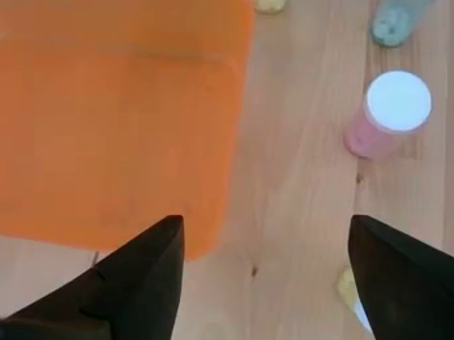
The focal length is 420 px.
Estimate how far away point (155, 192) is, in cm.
24.0
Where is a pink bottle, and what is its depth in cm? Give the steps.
Position in the image: (394, 113)
Edge pixels: (363, 103), (415, 130)
Size in pixels = sqrt((415 - 363)^2 + (130 - 103)^2) = 59 px
Actual size: about 2.4 cm
Distance from the camera = focal length * actual size / size in pixels = 420 * 2.4 / 59 = 17.1 cm
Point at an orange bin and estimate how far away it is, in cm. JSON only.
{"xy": [34, 115], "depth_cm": 25.5}
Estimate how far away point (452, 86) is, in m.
0.24
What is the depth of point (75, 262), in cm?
23.6
